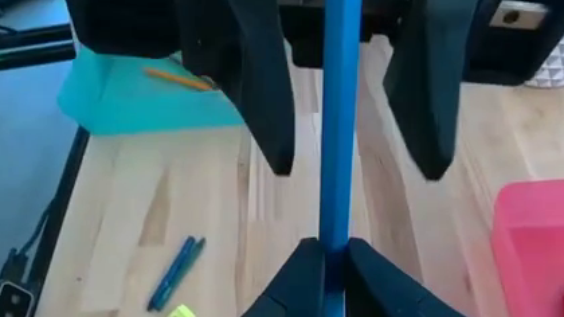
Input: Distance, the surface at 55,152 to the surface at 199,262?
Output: About 62.6 in.
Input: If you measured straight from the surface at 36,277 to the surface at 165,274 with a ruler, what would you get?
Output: About 5.9 in.
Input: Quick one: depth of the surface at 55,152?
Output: About 71.2 in.
